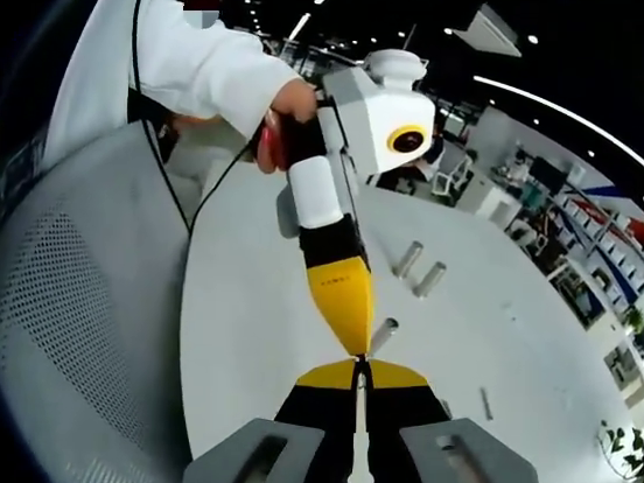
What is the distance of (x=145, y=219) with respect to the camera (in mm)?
217

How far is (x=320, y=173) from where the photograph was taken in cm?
10.8

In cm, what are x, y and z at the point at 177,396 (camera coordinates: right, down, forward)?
(-13.7, 13.7, 16.5)

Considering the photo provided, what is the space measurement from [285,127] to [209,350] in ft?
0.649

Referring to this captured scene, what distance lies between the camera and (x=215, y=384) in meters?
0.173

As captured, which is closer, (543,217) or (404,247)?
(404,247)

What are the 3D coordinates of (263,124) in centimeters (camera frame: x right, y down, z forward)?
(-4.2, -8.1, 15.5)

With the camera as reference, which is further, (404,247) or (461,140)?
(461,140)

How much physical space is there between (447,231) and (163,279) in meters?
0.649

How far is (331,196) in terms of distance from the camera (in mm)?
108

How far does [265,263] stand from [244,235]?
60mm

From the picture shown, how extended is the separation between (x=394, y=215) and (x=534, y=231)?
4.312 metres

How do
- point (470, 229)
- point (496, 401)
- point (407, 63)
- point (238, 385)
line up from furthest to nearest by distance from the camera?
point (470, 229) > point (496, 401) > point (238, 385) > point (407, 63)

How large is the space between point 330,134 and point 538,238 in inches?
191.95

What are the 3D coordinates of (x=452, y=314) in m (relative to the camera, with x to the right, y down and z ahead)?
(0.208, 0.118, 0.346)

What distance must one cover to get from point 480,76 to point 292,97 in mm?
5237

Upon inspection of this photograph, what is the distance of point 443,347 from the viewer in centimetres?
28.6

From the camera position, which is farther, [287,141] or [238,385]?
[238,385]

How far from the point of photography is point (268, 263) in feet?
1.032

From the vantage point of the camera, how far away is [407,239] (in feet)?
1.620

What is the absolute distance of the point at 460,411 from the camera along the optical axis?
8.10 inches

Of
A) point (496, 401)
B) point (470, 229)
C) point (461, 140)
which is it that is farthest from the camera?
point (461, 140)

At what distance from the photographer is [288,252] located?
343mm
